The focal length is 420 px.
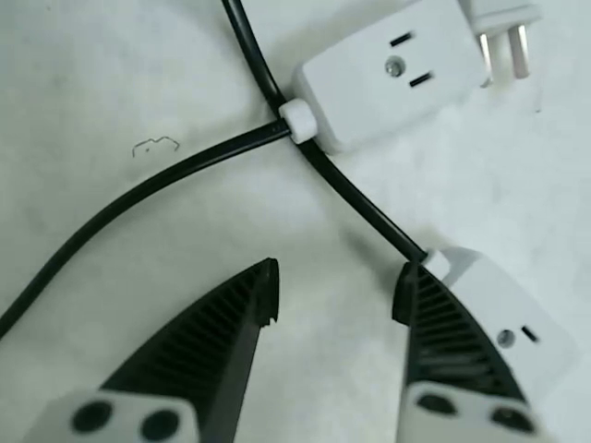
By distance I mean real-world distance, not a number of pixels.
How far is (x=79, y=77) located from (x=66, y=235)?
0.049 meters

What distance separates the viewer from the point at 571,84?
0.466 feet

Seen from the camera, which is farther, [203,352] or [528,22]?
[528,22]

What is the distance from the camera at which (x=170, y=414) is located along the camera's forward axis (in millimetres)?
73

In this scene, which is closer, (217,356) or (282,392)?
(217,356)

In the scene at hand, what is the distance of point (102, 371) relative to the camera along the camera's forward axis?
134 millimetres

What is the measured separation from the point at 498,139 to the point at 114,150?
0.408 feet

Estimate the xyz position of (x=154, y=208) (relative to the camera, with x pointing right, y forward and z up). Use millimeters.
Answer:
(-43, 132, 2)

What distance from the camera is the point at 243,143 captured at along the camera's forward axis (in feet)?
0.394

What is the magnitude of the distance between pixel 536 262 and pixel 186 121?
12.7 cm

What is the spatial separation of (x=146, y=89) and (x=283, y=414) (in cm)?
11.3

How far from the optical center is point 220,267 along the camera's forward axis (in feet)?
0.443

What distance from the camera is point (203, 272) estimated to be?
135 millimetres

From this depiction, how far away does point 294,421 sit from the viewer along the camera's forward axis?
140 millimetres

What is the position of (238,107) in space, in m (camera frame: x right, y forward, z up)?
(-0.016, 0.132, 0.034)

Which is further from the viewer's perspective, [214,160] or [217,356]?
[214,160]

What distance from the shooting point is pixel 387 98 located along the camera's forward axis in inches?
4.58
